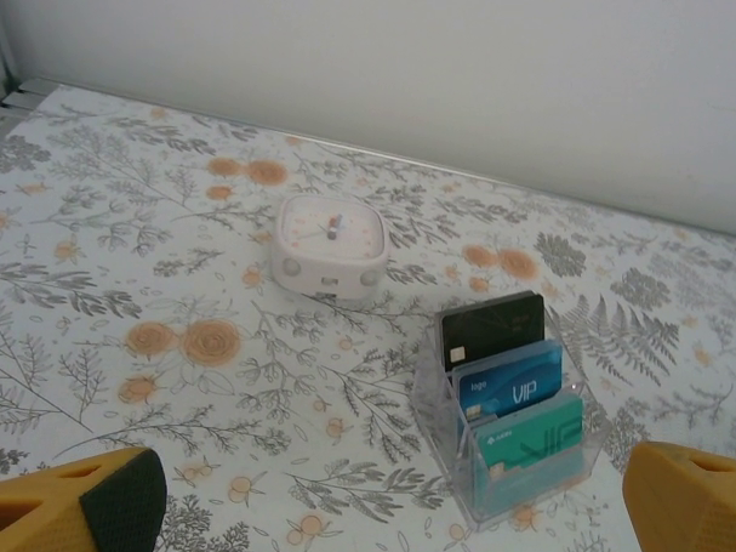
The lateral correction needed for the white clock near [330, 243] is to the left.
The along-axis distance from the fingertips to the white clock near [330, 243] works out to 11.5 inches.
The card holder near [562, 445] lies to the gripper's right.
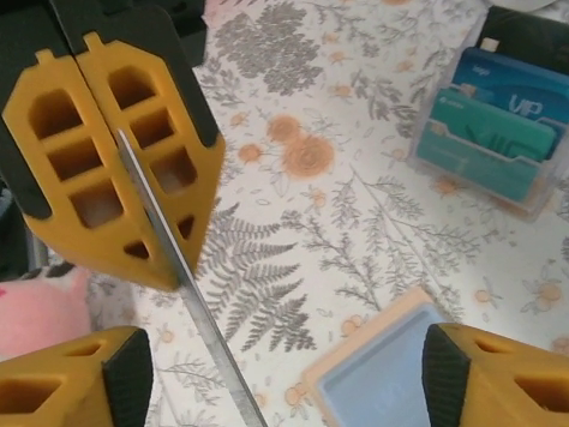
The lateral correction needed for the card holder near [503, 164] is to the right.
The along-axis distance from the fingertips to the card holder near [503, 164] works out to 9.4 inches.
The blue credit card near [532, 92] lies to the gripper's right.
